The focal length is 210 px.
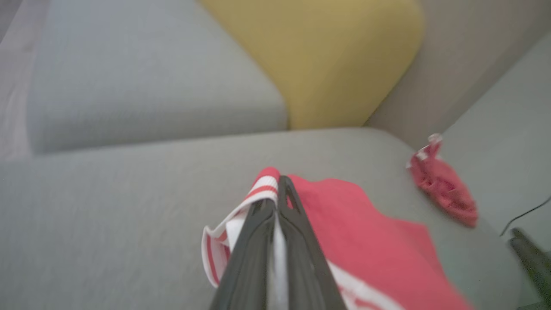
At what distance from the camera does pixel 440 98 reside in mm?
614

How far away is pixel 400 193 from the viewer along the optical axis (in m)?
0.40

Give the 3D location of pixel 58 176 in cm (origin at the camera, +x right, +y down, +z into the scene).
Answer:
(-22.6, 1.3, 20.8)

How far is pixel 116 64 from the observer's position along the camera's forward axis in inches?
15.54

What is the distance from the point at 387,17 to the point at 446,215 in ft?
1.47

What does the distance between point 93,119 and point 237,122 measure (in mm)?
274

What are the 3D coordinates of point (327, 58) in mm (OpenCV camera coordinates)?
(132, -268, 531)

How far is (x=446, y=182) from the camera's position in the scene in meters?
0.39

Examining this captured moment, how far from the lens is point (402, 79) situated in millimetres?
683

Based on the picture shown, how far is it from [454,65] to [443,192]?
427mm

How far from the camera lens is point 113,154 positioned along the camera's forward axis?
250 mm

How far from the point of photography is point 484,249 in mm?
377

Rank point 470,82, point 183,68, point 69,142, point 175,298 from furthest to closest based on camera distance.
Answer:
point 470,82
point 183,68
point 69,142
point 175,298

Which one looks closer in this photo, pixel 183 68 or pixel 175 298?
pixel 175 298

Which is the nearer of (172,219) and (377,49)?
(172,219)

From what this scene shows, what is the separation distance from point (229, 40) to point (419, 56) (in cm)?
62.2

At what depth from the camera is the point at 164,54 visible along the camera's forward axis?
1.536 ft

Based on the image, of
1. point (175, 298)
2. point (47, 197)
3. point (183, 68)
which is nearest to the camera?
point (175, 298)

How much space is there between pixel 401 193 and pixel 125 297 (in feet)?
1.42

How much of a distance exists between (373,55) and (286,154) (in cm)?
37.2

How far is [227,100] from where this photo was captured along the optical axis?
48.5 cm

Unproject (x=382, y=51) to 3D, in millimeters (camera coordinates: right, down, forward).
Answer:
(269, -282, 519)

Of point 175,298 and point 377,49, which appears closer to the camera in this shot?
point 175,298
